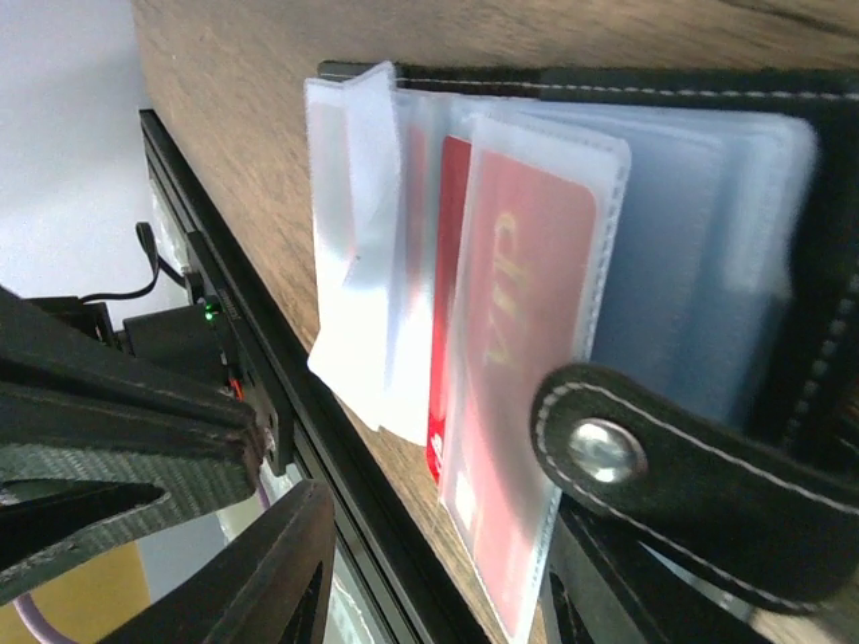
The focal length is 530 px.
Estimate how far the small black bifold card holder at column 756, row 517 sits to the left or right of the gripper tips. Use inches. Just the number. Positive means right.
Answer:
+1.4
